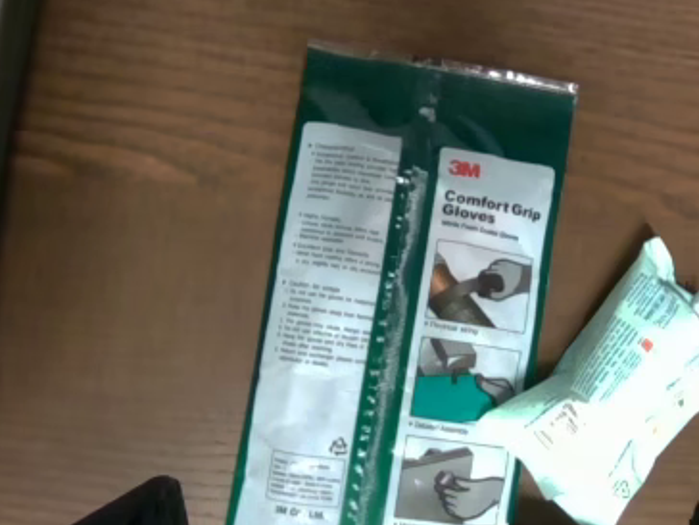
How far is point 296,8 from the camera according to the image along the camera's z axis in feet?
1.078

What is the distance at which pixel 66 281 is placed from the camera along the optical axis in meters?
0.315

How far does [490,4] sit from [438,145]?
85mm

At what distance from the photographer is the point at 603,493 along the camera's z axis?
10.60 inches

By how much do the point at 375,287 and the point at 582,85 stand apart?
15.3 cm

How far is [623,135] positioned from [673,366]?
0.404 ft

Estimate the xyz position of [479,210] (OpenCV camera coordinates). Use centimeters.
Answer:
(6.4, -2.5, 30.1)

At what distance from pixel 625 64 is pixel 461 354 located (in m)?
0.178

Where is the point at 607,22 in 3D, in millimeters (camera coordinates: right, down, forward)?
(138, -128, 322)

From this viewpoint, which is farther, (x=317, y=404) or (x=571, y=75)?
(x=571, y=75)

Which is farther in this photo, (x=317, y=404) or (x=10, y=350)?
(x=10, y=350)

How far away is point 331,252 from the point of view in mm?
299

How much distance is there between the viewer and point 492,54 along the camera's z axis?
1.056 ft

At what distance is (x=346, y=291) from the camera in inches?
11.65

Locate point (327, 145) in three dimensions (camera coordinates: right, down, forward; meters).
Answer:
(-0.009, -0.056, 0.309)

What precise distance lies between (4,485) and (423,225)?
228mm

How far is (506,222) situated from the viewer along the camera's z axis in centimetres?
30.0

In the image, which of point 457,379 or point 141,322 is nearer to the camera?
point 457,379

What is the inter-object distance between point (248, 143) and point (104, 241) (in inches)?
3.27

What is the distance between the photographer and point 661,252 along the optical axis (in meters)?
0.288

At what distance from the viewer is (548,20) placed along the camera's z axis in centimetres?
32.3
